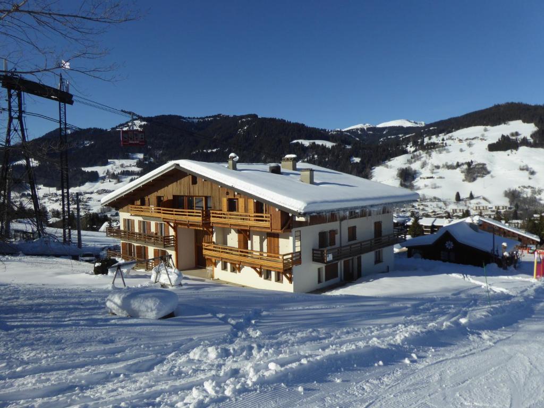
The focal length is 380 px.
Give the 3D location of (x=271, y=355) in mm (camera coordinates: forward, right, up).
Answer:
(7352, -15, -2933)

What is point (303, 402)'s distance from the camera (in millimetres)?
5711

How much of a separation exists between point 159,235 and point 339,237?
12405mm

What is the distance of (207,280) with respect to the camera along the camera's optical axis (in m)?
21.6

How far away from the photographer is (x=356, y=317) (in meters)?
10.9

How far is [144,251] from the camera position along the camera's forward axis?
28203 mm

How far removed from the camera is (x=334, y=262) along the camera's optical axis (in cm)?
2027

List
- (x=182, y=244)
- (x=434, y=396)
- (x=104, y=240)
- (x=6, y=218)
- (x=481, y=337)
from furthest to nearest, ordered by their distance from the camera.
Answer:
1. (x=104, y=240)
2. (x=182, y=244)
3. (x=481, y=337)
4. (x=6, y=218)
5. (x=434, y=396)

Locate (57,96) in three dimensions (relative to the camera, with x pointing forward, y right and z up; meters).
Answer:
(8.02, -4.55, 2.28)

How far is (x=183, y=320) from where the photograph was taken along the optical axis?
30.2 ft

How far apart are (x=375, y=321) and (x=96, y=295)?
8472 mm

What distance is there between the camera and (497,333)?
10.4m

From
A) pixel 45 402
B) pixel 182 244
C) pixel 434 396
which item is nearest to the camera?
pixel 45 402

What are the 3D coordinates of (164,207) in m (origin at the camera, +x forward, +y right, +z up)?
(25.02, -7.07, -0.23)

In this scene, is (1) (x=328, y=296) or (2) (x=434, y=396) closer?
(2) (x=434, y=396)

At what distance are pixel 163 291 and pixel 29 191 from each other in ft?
14.4

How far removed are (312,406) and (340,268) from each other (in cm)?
1682

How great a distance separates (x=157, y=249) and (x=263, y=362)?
2153 cm

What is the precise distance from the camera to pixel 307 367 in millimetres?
6863

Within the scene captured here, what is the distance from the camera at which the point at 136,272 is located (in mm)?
23281

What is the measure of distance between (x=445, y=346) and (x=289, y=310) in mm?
4291

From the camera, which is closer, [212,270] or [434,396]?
[434,396]

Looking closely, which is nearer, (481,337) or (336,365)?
(336,365)
